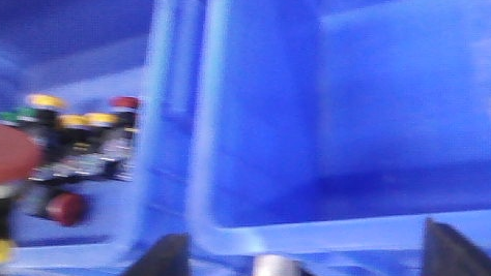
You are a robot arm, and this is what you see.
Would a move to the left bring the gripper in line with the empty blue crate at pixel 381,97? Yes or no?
no

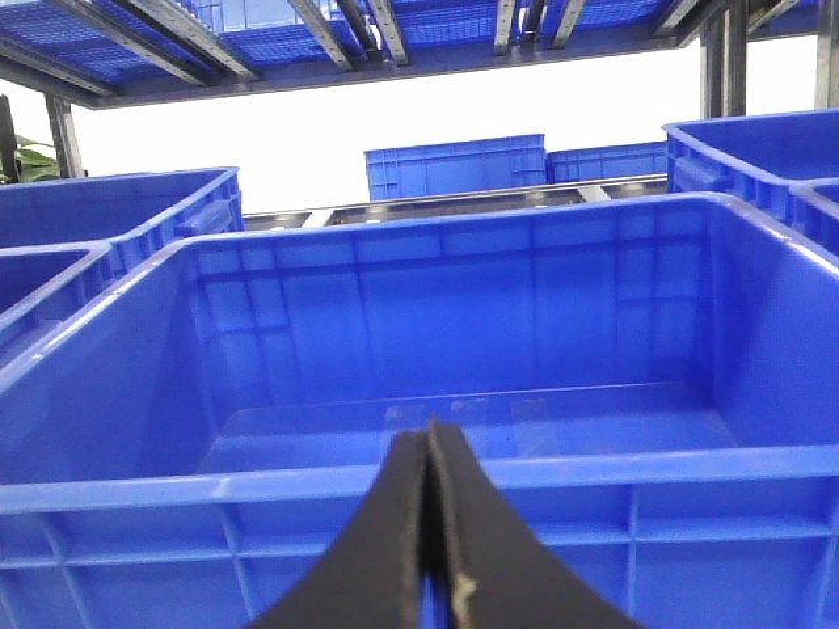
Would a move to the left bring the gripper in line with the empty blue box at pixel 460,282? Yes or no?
no

